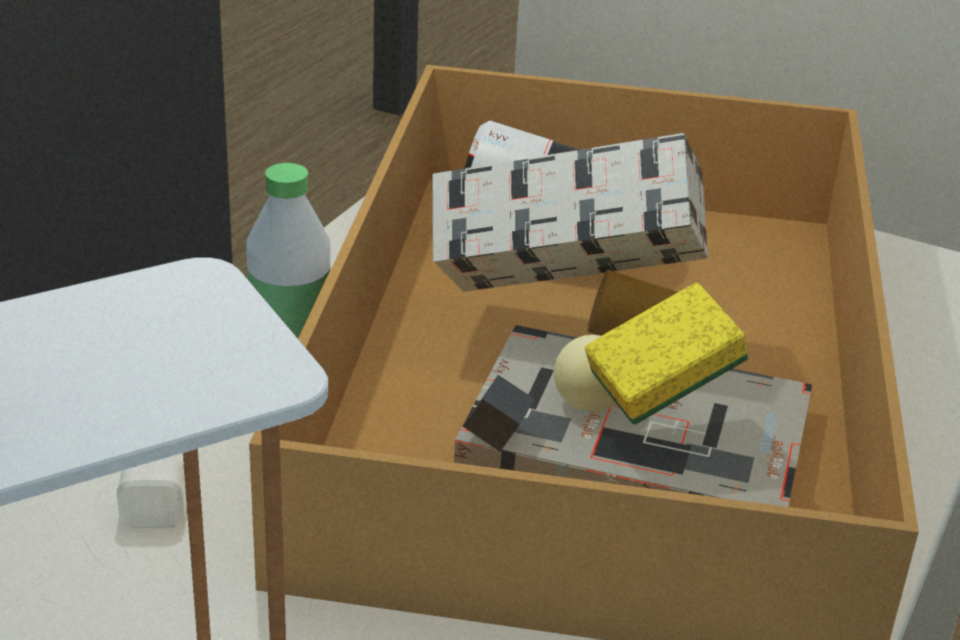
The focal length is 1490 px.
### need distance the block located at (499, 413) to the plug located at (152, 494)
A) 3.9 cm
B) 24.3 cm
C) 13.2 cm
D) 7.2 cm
B)

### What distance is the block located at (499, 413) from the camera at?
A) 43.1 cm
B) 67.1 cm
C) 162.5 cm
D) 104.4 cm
D)

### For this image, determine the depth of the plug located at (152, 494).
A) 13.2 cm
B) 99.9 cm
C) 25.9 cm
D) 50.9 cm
B)

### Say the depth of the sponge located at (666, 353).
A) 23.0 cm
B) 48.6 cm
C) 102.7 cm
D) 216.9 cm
C)

